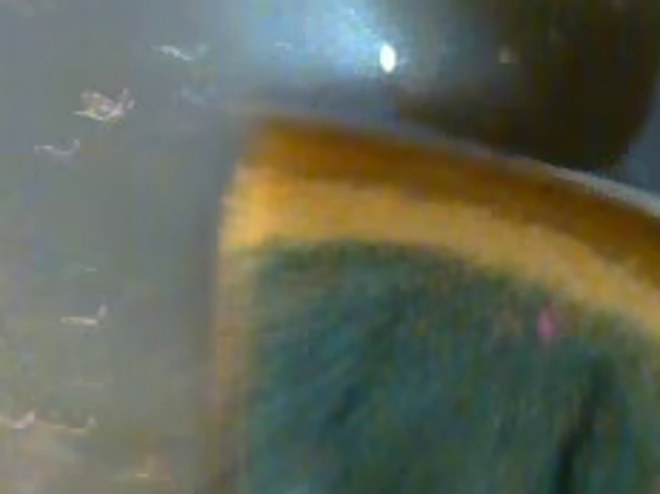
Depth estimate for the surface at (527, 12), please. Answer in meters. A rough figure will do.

approximately 0.10 meters

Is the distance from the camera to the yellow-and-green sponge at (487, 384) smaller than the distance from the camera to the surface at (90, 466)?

yes

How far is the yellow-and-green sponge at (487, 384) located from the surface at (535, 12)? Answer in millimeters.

approximately 39 millimeters

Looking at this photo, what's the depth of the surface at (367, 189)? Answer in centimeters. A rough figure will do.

approximately 10 centimeters

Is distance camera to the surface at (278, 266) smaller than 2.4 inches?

no

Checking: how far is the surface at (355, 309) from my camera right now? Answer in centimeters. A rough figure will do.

approximately 10 centimeters

